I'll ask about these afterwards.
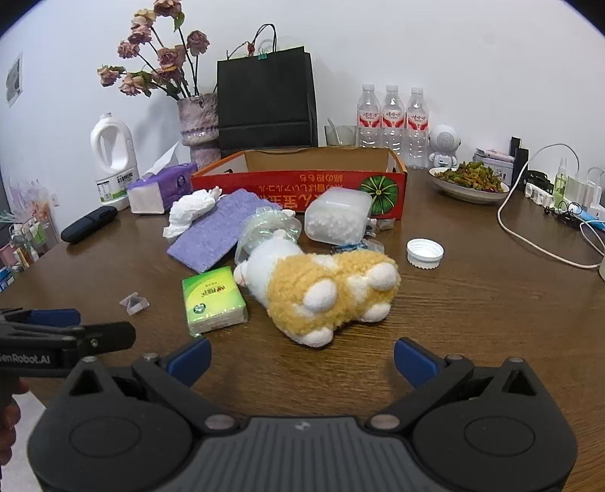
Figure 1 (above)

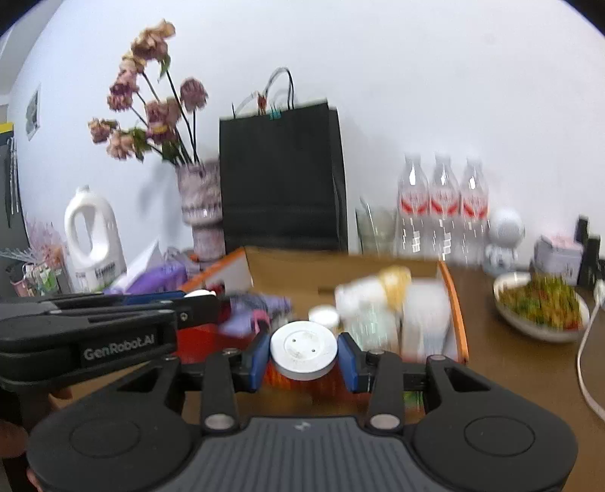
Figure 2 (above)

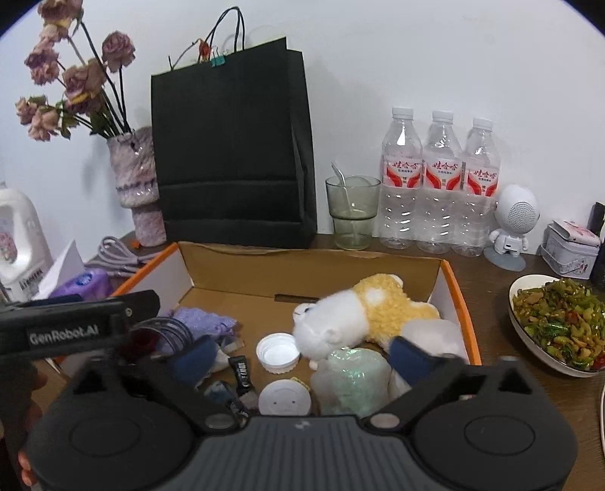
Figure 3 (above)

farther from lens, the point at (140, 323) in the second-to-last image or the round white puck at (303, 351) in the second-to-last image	The round white puck at (303, 351) in the second-to-last image.
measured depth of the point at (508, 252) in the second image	46 cm.
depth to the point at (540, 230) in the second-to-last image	46 cm.
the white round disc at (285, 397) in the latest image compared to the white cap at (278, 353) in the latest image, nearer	The white round disc.
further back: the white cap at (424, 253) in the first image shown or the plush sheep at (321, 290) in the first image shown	The white cap.
